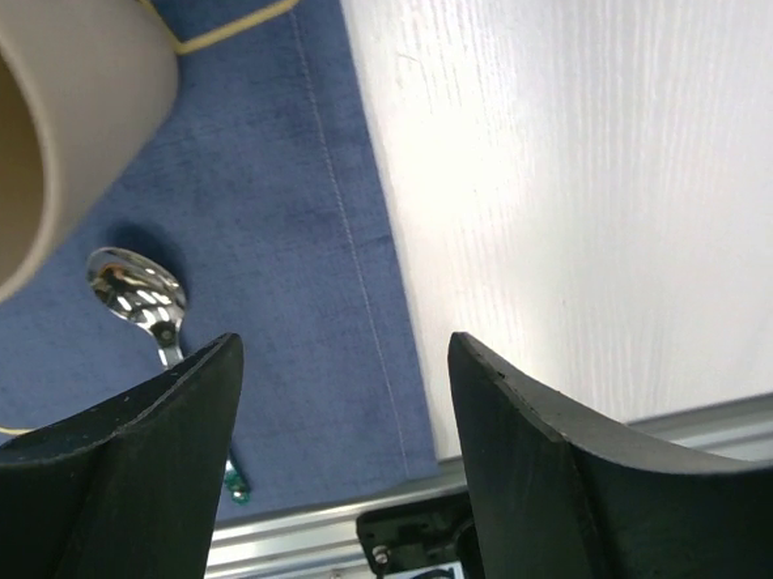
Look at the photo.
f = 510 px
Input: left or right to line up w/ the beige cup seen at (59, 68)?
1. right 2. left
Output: 2
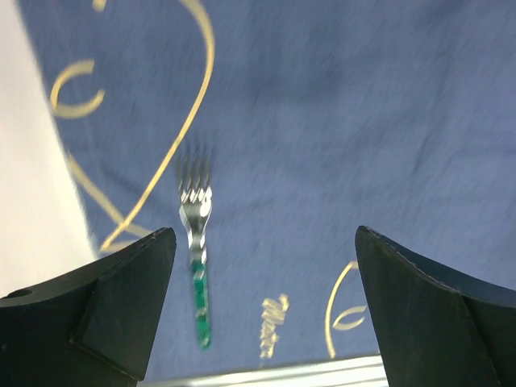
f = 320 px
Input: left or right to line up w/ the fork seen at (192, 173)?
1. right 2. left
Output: 2
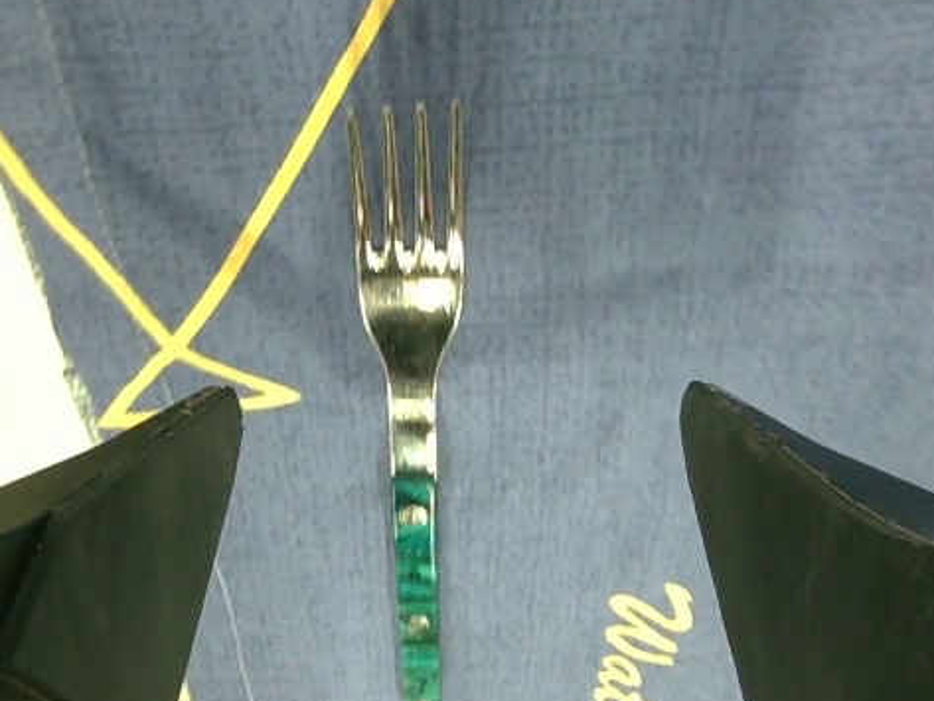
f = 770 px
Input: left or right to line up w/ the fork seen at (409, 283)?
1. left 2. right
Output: 1
